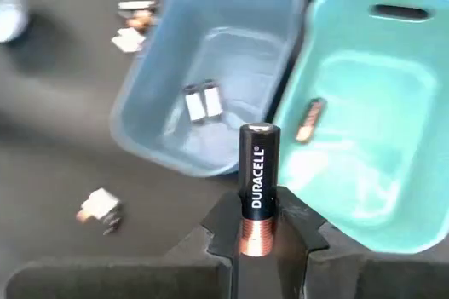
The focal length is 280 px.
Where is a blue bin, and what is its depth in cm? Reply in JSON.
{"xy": [223, 41], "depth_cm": 35.5}
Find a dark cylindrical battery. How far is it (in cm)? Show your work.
Location: (259, 135)
Edges: (253, 256), (260, 123)
Apparent size = √((260 - 253)² + (256 - 123)²) = 133 px
Actual size ≈ 4.6 cm
Depth = focal length · actual size / apparent size = 280 · 4.6 / 133 = 9.7 cm
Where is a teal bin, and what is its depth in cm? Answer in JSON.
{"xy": [394, 63], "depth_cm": 28.0}
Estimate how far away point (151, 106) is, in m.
0.32
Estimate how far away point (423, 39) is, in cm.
24.8
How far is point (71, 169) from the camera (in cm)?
39.2
